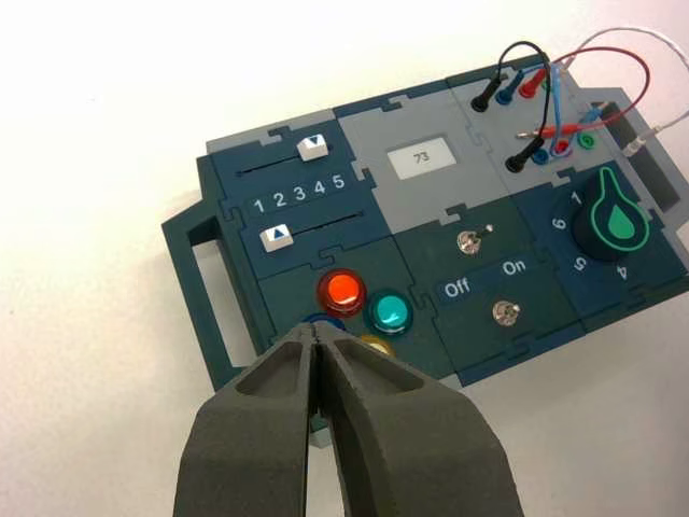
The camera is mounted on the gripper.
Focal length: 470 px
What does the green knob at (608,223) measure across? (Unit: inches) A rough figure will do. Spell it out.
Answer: Two inches
